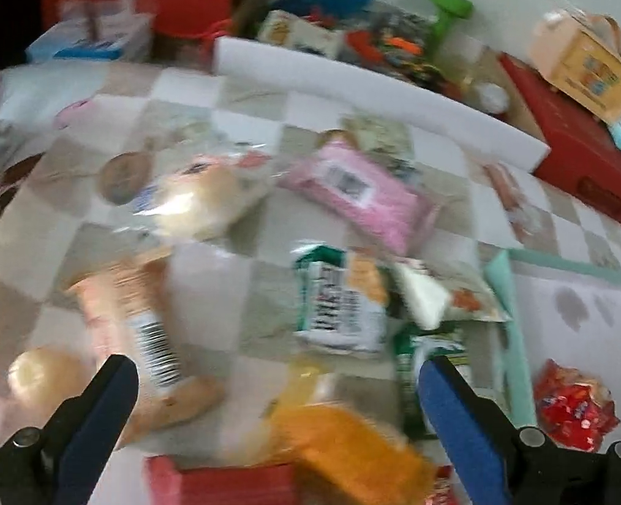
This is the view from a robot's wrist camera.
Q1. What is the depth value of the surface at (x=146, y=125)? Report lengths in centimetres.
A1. Roughly 28.2 cm.

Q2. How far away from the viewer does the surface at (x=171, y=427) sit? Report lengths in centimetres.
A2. Roughly 17.7 cm.

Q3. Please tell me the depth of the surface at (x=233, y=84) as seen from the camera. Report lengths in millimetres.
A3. Roughly 323 mm.

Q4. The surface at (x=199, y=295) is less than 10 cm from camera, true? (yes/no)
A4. No.

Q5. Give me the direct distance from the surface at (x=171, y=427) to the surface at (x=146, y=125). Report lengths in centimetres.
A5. Roughly 23.6 cm.

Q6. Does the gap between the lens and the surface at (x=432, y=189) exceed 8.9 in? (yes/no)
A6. Yes.

